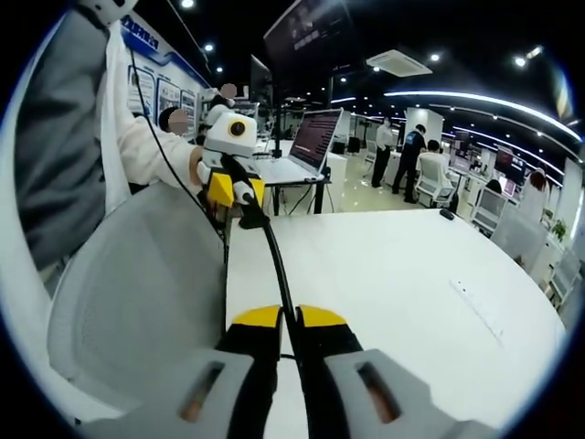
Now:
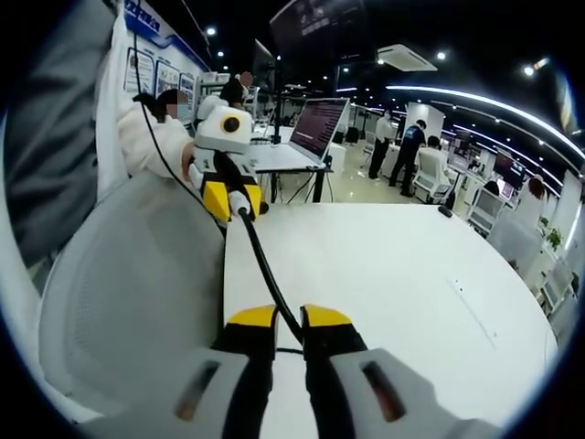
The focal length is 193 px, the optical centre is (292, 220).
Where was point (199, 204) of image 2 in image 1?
[204, 214]
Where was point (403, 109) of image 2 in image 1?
[402, 115]
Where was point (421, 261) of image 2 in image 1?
[423, 264]
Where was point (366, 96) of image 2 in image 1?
[366, 105]
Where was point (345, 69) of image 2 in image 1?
[343, 79]
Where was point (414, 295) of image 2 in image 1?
[416, 298]
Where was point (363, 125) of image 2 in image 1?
[364, 134]
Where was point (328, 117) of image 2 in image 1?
[324, 129]
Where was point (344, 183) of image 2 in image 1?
[347, 193]
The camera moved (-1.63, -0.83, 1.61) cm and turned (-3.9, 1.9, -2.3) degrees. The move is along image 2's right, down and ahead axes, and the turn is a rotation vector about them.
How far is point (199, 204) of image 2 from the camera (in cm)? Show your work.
Same point in image 1: (204, 214)
Lens distortion: too large to triangulate
Depth by eye ≈ 40.0 cm
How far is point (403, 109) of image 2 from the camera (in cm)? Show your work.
Same point in image 1: (402, 115)
Lens distortion: too large to triangulate
Depth by eye ≈ 458.5 cm
